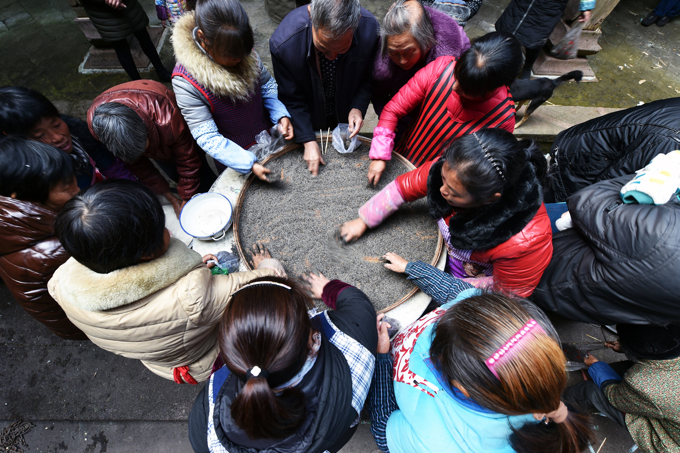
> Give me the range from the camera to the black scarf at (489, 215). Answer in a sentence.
The depth of the black scarf at (489, 215) is 118.2 cm.
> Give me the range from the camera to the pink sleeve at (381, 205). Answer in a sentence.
The depth of the pink sleeve at (381, 205) is 142.0 cm.
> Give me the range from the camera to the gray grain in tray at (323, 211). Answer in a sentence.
The depth of the gray grain in tray at (323, 211) is 152.0 cm.
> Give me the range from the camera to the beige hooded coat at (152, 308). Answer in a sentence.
The depth of the beige hooded coat at (152, 308) is 105.2 cm.
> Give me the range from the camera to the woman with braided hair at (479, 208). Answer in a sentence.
The depth of the woman with braided hair at (479, 208) is 121.1 cm.
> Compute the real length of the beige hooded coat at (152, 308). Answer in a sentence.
The span of the beige hooded coat at (152, 308) along its longest direction is 67.5 cm.
